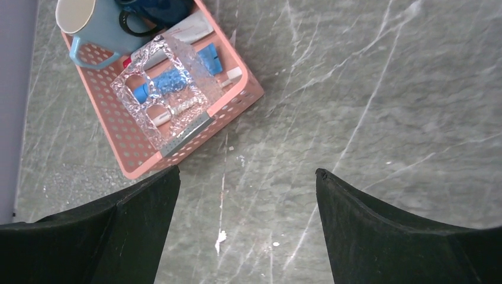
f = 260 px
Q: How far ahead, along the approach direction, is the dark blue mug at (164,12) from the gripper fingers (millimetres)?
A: 305mm forward.
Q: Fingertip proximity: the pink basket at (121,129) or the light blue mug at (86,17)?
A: I'd say the pink basket.
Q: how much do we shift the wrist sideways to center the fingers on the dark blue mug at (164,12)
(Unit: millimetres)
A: 129mm to the left, roughly.
